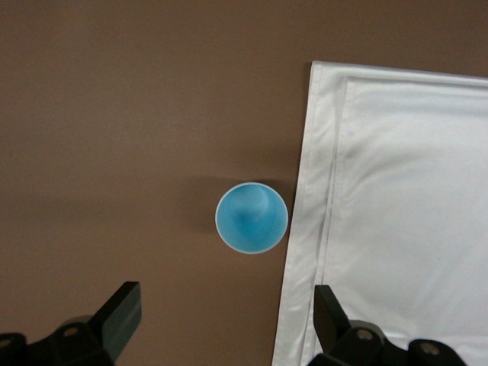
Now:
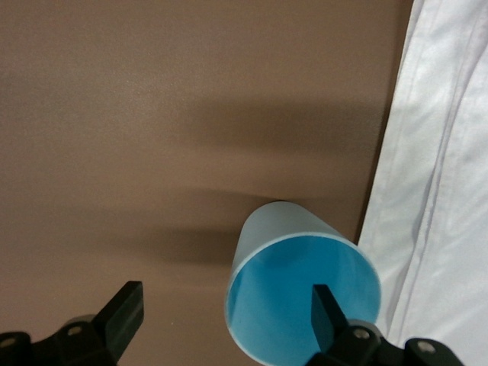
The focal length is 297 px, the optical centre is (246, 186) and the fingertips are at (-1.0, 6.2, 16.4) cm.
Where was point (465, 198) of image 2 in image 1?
[351, 178]
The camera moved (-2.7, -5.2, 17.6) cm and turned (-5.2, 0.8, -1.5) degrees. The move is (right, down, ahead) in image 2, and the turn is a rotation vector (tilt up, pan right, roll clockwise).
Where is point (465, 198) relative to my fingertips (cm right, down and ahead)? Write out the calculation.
Same point in image 1: (351, 178)
Lens distortion: small
With the camera's turn undone = (351, 178) rotated by (5.2, -0.8, 1.5) degrees = (348, 154)
Disparity in x = 348 - 465 = -117 px
Pixels from centre = 348 - 246 = 102 px
Depth = (focal length × move right - pixels from centre × move ahead) / disparity = (297 × (-2.7) - 102 × 17.6) / (-117) = (-801.9 - 1795.2) / (-117) = -2597.1 / (-117) = 22.2 cm
Right of the camera ≈ 16.6 cm
Down from the camera ≈ 0.9 cm
Offset = (right, down, depth) - fingertips = (16.6, 0.9, 22.2) - (-1.0, 6.2, 16.4) = (17.6, -5.3, 5.8) cm
Is that point where the fingertips would close? no
